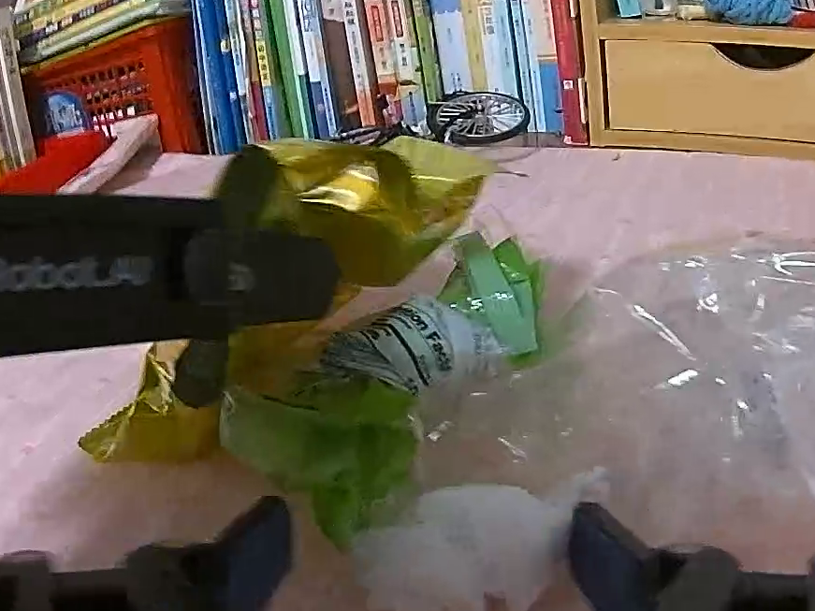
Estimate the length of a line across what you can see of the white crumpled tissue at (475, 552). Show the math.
Real size ≈ 4.4 cm
Edge pixels: (352, 567), (566, 542)
Size in pixels = √((566 − 352)² + (567 − 542)²) = 215 px
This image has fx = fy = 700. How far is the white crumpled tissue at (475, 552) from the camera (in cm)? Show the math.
Distance from the camera = focal length × real size ÷ size in pixels = 700 × 4.4 ÷ 215 = 14.3 cm
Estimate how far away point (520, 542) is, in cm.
13.2
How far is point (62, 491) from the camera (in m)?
0.222
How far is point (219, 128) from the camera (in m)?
0.623
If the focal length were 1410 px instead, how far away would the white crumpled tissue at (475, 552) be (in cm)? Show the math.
Distance from the camera = focal length × real size ÷ size in pixels = 1410 × 4.4 ÷ 215 = 28.9 cm
